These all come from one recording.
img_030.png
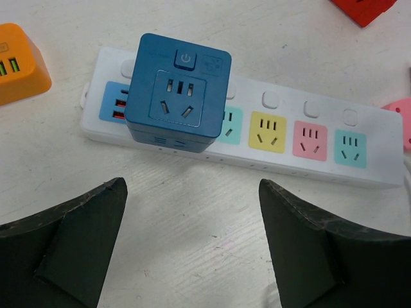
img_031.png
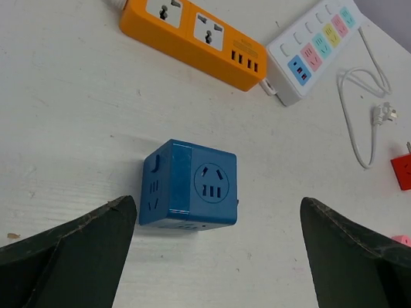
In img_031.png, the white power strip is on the right.
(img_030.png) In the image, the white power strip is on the right.
